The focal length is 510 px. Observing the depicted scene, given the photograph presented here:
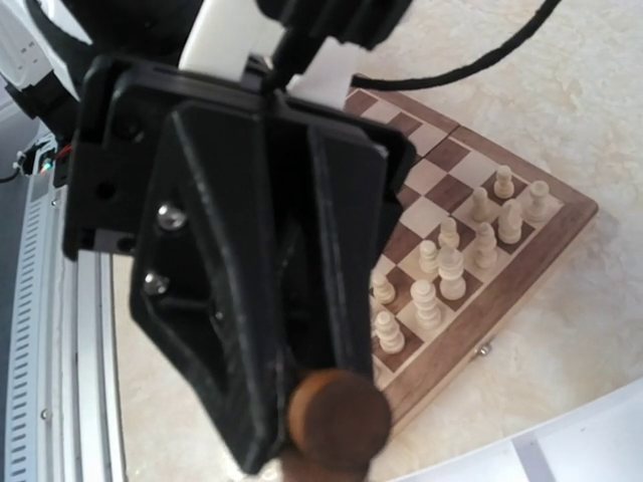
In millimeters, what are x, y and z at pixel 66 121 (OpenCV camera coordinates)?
(-322, -156, 614)

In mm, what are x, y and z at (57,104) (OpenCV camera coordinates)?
(-327, -172, 595)

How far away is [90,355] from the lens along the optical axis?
17.67 inches

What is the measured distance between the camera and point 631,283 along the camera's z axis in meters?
0.348

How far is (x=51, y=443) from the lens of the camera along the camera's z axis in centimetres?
40.6

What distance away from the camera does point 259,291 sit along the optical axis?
0.094m

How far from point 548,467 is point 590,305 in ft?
0.403

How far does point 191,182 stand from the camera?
0.107 metres

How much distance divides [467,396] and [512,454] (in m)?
0.051

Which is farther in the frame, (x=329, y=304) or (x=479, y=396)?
(x=479, y=396)

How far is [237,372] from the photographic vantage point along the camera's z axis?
9.2 centimetres

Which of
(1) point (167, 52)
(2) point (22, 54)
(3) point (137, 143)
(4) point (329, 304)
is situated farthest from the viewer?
(2) point (22, 54)

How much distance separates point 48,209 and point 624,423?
0.629 m

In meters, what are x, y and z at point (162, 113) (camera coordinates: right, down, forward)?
(-0.038, -0.031, 0.121)

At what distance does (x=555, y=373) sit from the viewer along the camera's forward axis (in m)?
0.331

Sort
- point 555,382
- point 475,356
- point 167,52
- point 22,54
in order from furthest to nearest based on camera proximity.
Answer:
point 22,54 > point 475,356 > point 555,382 > point 167,52

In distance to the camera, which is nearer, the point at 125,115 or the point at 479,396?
the point at 125,115

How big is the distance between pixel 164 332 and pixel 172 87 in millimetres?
61

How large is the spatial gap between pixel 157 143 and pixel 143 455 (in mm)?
337

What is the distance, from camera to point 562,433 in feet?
1.003

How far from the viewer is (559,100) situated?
46.5 centimetres

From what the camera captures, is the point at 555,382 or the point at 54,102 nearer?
the point at 555,382
